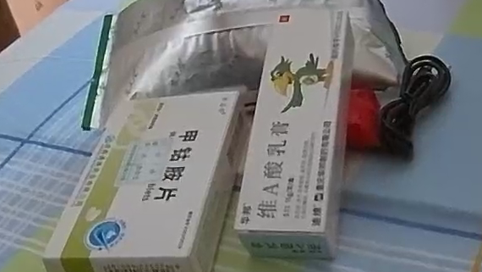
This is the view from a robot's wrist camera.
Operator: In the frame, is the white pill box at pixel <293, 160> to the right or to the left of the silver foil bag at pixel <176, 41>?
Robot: Right.
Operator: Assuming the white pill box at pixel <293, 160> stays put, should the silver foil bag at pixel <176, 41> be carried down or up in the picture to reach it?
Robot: Down.
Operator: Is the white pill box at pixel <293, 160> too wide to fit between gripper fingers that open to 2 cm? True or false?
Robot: True.
